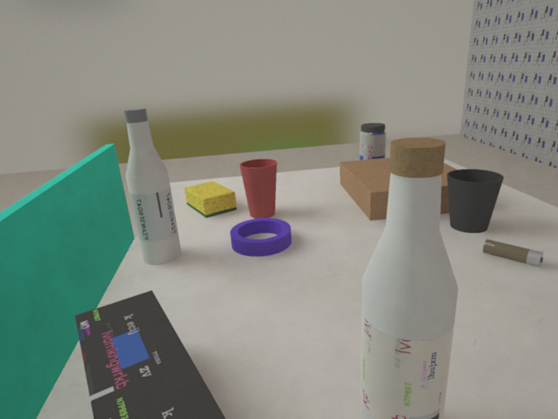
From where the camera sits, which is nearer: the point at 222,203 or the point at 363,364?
the point at 363,364

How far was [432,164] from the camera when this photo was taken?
0.213 meters

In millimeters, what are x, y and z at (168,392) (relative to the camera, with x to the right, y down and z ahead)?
(-77, 128, 271)

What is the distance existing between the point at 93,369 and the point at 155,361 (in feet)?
0.152

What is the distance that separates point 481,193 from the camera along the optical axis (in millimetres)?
595

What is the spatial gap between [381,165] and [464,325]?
48.8cm

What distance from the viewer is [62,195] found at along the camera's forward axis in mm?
673

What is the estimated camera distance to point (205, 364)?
39.1cm

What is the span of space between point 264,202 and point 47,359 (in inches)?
16.74

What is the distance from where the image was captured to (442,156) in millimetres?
216

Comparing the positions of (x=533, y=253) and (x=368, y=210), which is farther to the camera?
(x=368, y=210)

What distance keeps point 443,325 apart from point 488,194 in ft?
1.422

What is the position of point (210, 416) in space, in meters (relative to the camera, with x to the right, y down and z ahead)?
(-0.044, 0.133, 0.250)

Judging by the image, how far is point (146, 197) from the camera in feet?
1.829

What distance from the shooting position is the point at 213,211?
30.41 inches

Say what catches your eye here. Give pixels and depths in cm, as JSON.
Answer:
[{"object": "sponge", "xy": [210, 199], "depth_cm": 76.2}, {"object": "cup", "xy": [472, 198], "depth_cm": 60.3}, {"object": "battery", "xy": [513, 253], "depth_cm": 53.2}, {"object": "bottle", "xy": [409, 293], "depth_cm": 23.0}]

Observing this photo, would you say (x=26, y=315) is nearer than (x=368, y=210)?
Yes

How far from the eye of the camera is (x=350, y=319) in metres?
0.443
